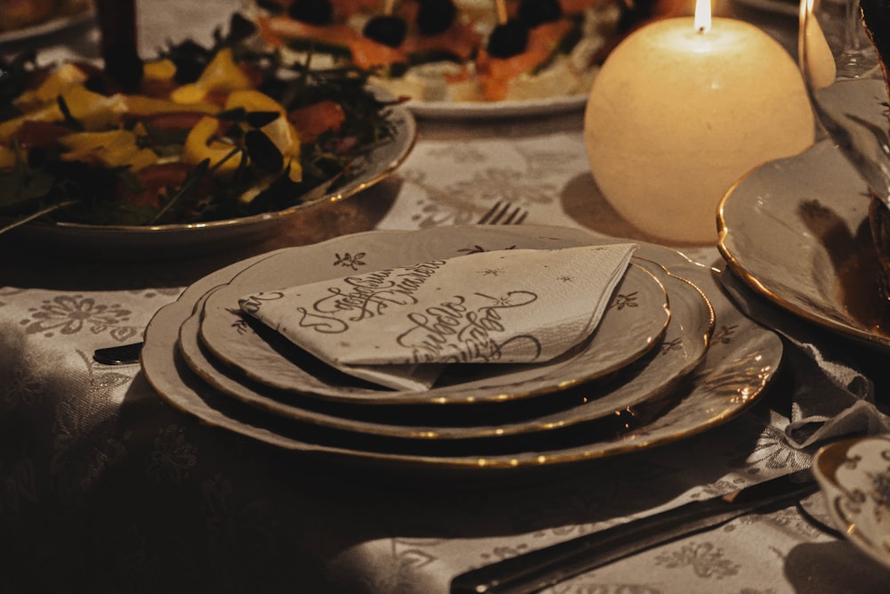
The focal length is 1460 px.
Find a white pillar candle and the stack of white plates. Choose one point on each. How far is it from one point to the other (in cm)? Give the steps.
White pillar candle: at (691, 120), depth ≈ 73.8 cm
Stack of white plates: at (471, 408), depth ≈ 53.8 cm
Offset in the image plane ≈ 17.3 cm
Depth offset = 73.8 - 53.8 = 20.0 cm
Total distance = √(offset in the image plane² + depth offset²) = √(17.3² + 20.0²) = 26.4 cm
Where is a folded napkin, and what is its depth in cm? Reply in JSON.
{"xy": [449, 311], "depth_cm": 55.9}
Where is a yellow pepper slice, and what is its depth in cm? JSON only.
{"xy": [108, 149], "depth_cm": 78.2}
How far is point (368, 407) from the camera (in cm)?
53.5
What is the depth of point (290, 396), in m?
0.539
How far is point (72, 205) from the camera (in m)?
0.742
